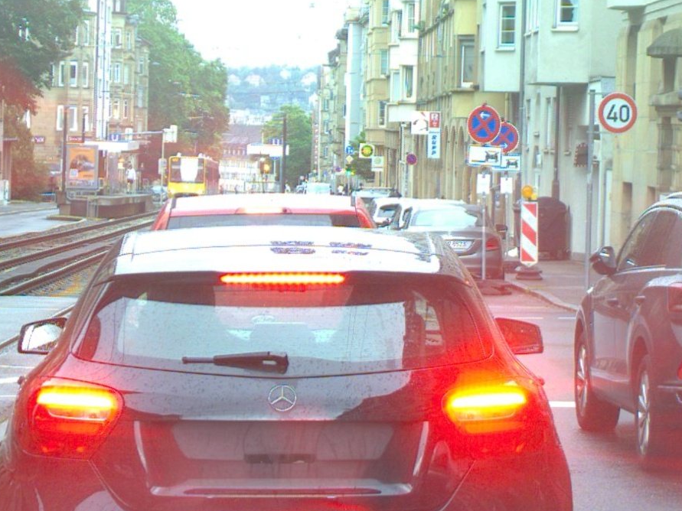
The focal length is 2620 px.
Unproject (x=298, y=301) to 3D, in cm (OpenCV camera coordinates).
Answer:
(-13, 13, 773)

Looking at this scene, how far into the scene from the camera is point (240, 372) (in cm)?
760

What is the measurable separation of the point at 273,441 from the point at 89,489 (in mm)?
554

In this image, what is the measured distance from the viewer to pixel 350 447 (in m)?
7.58

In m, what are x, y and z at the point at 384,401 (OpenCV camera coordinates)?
(0.13, 0.42, 7.58)

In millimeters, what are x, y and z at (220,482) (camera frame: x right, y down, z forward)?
(-348, 650, 7568)

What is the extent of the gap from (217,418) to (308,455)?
285mm

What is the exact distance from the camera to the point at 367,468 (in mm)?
7552

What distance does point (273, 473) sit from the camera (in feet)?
24.8

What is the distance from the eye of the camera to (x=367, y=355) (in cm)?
761

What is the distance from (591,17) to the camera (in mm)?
59054

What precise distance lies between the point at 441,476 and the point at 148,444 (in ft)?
2.85

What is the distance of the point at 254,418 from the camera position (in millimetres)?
7596

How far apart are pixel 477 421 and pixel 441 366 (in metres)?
0.19

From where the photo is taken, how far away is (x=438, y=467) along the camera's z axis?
7599 millimetres

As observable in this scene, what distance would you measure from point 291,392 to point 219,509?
0.40 meters

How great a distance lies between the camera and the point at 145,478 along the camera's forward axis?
7.55 meters

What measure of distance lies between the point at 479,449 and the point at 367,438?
0.33 m
